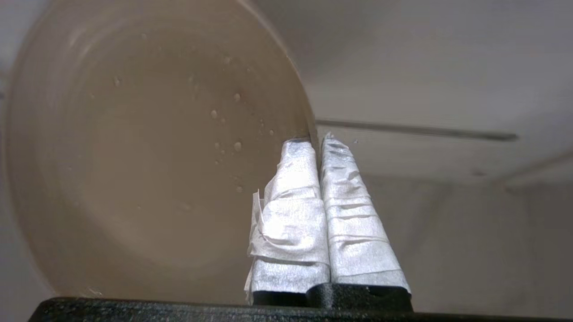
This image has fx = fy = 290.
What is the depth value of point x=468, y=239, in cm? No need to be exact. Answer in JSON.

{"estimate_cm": 49}

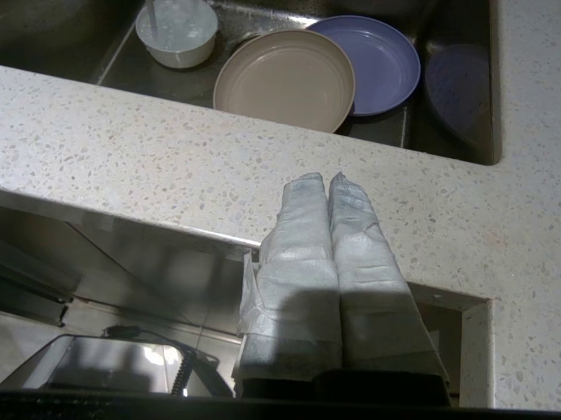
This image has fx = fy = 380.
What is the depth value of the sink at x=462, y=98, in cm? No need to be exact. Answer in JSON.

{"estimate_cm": 35}

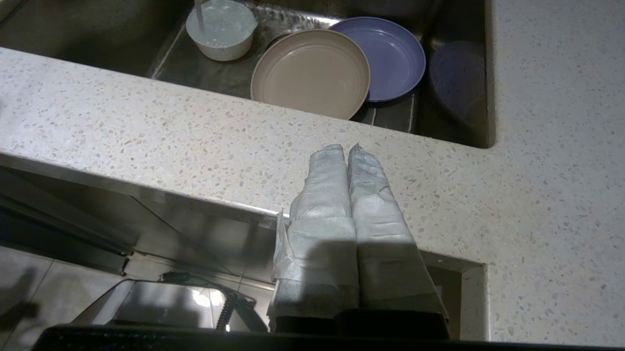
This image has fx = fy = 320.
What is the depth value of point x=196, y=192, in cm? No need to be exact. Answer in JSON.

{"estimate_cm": 23}

